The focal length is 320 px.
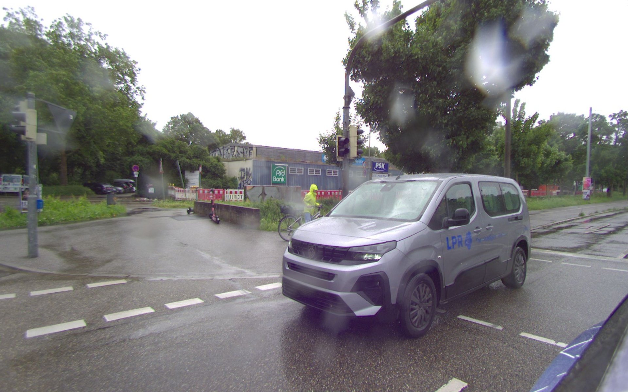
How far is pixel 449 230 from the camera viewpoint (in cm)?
384

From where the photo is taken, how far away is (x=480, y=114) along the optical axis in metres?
13.6

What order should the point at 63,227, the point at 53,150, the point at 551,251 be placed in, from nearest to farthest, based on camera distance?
the point at 551,251, the point at 63,227, the point at 53,150

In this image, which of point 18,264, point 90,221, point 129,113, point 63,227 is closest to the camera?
point 18,264

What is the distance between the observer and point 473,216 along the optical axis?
3874 millimetres

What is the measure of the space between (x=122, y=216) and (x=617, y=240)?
1734 cm

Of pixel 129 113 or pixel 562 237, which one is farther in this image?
pixel 129 113

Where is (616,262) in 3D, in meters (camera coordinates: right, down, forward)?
(6.69, 1.47, 7.09)

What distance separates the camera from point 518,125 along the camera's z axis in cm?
2338

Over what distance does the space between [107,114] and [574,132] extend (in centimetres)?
7241

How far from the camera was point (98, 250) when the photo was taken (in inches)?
302

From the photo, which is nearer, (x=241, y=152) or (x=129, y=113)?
(x=129, y=113)

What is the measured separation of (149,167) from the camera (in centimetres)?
3206

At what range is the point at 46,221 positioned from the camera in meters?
11.3

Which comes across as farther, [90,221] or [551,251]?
[90,221]

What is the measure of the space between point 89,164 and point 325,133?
1444 inches

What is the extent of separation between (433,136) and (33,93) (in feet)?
44.5

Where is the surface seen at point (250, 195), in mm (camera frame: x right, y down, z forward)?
(-3435, 185, 18808)

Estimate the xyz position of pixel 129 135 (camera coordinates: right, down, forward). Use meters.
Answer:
(-17.95, -5.47, 32.22)

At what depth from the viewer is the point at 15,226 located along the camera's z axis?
10.7 metres

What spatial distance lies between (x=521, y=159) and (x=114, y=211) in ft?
82.0

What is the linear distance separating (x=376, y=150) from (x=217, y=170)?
4458cm

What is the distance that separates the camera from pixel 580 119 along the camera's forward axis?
58166mm
